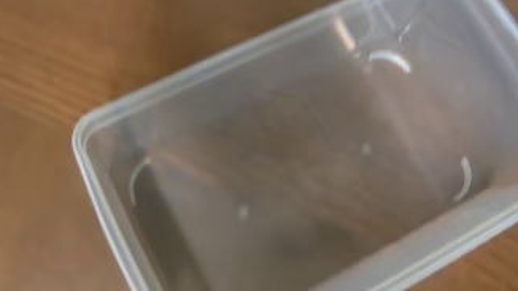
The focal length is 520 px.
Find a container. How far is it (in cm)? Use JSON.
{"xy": [313, 167], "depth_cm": 43.4}
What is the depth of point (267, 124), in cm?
43.9
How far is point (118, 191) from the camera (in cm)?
41.6
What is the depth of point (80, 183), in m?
0.414
